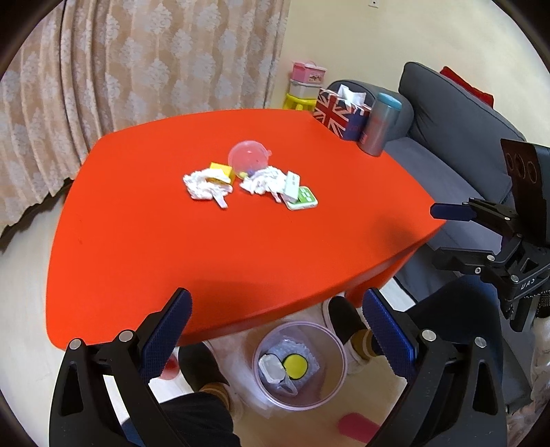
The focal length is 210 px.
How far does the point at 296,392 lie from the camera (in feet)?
1.390

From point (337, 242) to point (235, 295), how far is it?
5.64 inches

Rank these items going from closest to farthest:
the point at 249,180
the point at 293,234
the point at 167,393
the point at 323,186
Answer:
the point at 293,234 → the point at 249,180 → the point at 323,186 → the point at 167,393

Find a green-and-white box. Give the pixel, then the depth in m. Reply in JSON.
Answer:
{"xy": [303, 199], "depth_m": 0.296}

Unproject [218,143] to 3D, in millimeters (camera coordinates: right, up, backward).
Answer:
(-116, 174, -377)

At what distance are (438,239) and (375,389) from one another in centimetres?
53.9

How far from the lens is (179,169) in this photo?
31.0 cm

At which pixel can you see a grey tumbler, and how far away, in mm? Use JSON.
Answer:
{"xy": [382, 126], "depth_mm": 404}

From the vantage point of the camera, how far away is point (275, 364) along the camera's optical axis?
0.476 m

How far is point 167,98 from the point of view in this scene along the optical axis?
0.855 metres

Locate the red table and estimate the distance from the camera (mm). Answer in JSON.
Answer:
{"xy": [172, 258], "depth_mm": 211}

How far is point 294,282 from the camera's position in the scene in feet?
0.718

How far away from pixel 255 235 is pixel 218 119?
37.2 centimetres

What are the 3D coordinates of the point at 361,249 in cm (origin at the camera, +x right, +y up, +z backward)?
(11.1, -2.2, -26.3)

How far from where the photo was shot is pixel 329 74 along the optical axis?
129.0cm

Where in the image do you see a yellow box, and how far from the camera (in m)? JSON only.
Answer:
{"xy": [222, 172], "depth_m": 0.263}

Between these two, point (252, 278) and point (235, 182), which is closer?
point (252, 278)

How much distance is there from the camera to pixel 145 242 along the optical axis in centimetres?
21.5

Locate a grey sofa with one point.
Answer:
(464, 138)

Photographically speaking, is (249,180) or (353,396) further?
(353,396)

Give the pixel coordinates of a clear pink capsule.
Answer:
[248,160]

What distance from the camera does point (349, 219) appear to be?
0.298 meters

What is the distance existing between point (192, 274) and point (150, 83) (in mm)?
1095
